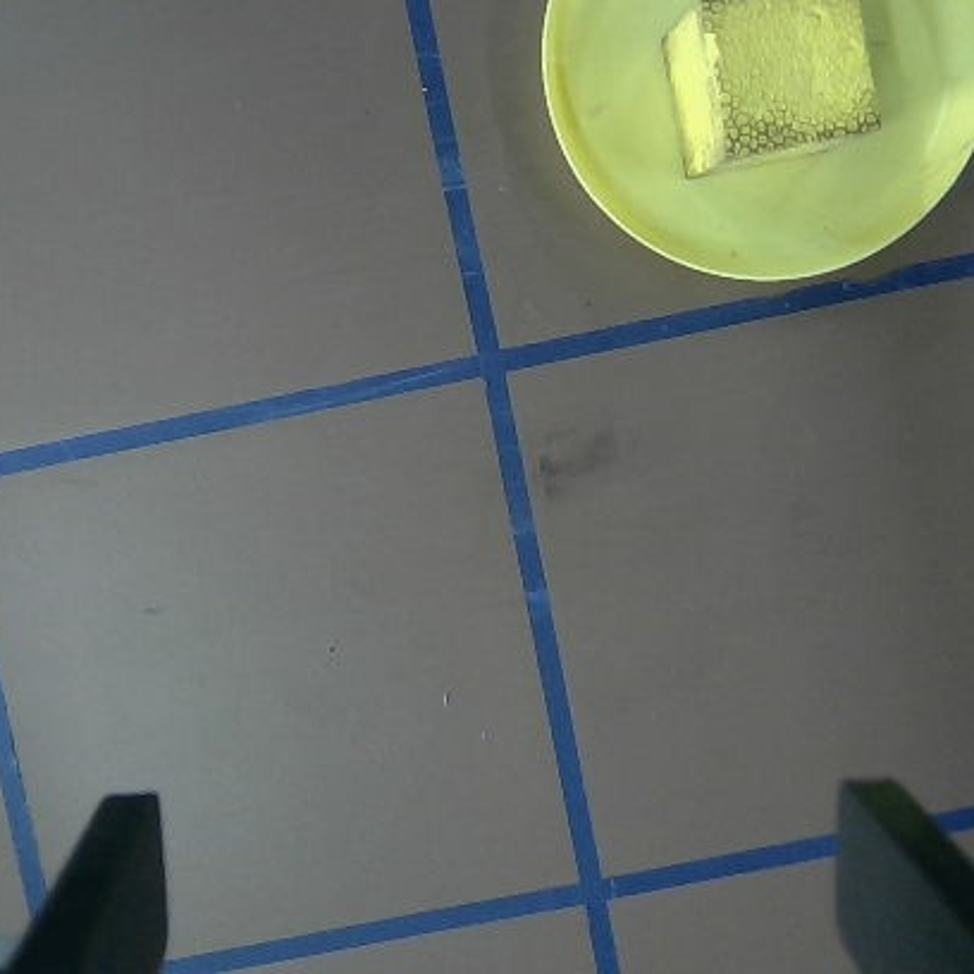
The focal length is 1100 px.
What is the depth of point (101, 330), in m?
0.476
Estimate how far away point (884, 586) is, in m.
0.478
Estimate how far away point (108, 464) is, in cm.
47.9
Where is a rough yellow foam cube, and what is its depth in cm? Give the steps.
Position in the image: (767, 60)
Opposite edges: (674, 91), (868, 51)
Size in pixels = √((868 − 674)² + (91 − 51)²) = 198 px
True size ≈ 7.4 cm
Distance from the camera = focal length × true size / size in pixels = 1100 × 7.4 / 198 = 41.1 cm
